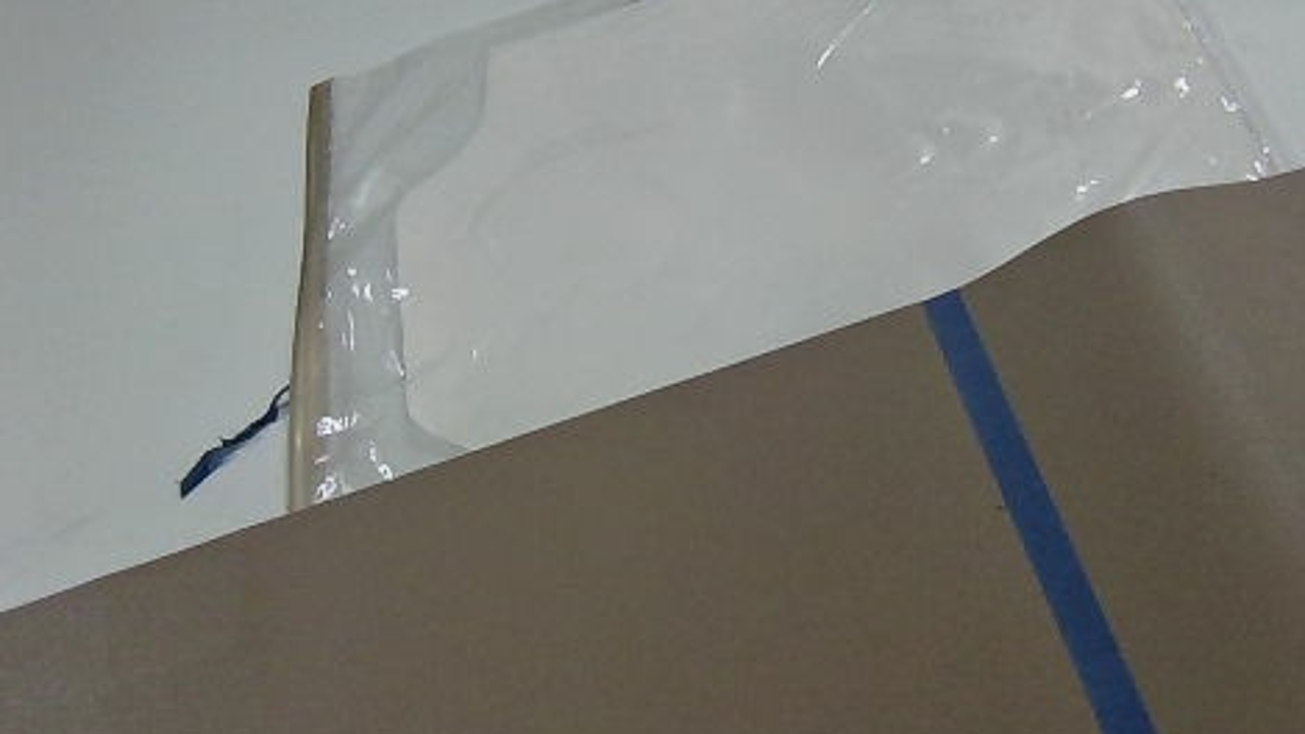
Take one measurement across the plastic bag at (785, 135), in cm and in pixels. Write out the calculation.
True size: about 37.6 cm
Edges: (301, 298), (1182, 2)
Size in pixels = sqrt((1182 - 301)^2 + (298 - 2)^2) = 929 px
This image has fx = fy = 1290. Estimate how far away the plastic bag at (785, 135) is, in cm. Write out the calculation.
Depth = focal length * true size / size in pixels = 1290 * 37.6 / 929 = 52.2 cm
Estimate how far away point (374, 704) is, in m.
0.311
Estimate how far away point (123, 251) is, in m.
0.566
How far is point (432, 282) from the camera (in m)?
0.517
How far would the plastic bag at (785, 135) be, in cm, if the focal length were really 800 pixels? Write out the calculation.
Depth = focal length * true size / size in pixels = 800 * 37.6 / 929 = 32.4 cm
